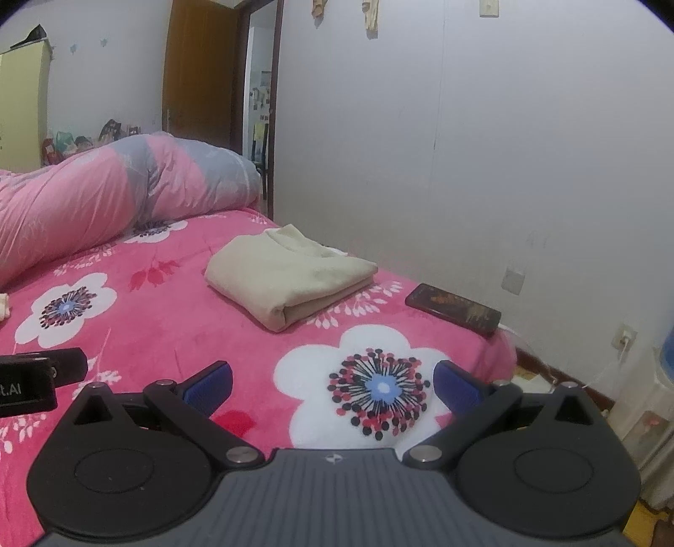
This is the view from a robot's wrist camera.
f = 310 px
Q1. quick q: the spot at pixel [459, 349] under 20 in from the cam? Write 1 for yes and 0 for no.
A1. 1

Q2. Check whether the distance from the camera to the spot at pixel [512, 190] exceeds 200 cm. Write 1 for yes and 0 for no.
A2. 0

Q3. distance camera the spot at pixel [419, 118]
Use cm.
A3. 113.4 cm

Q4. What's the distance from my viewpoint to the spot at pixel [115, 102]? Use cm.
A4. 160.0 cm

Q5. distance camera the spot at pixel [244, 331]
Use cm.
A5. 43.8 cm

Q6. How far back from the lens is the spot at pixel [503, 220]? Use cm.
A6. 103.6 cm

